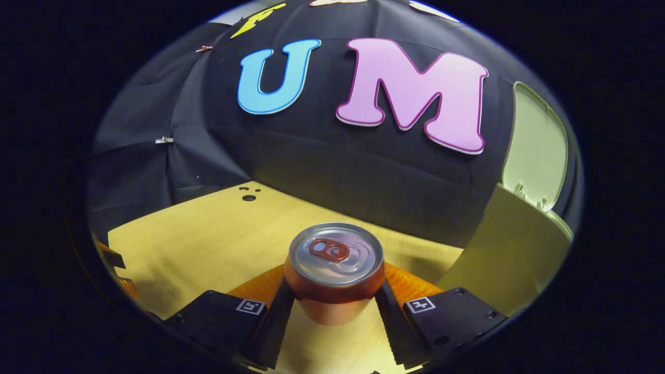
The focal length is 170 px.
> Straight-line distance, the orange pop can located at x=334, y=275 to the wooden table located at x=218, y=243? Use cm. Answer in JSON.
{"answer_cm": 39.2}
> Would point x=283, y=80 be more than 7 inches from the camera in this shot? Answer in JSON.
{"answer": true}
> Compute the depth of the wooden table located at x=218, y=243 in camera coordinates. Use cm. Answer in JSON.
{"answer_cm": 33.0}
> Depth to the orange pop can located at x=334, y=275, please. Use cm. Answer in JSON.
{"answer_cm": 8.4}
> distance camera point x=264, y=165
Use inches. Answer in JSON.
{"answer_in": 23.8}
